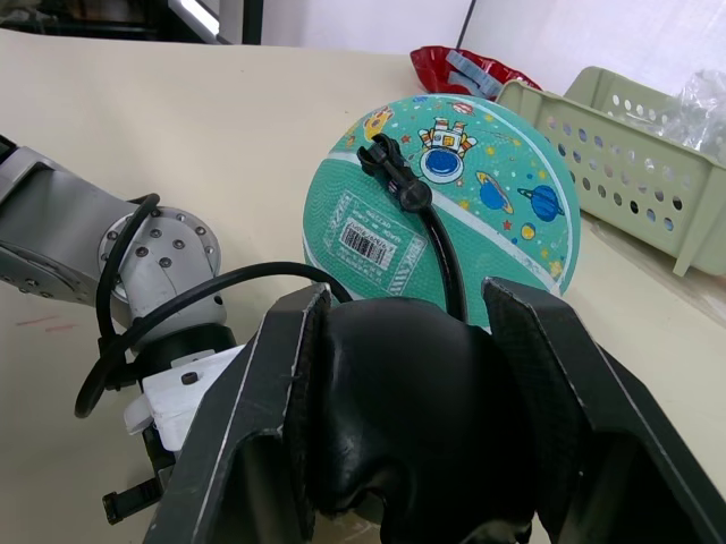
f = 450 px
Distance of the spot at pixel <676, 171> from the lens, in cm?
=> ~42.6 centimeters
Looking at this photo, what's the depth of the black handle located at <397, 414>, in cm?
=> ~6.6 centimeters
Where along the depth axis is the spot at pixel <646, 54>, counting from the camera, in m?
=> ~0.706 meters
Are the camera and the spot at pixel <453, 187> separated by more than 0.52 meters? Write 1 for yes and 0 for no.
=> 0
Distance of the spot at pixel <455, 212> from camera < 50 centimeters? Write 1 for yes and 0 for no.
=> 1
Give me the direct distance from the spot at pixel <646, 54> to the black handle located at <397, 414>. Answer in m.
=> ~0.863 meters
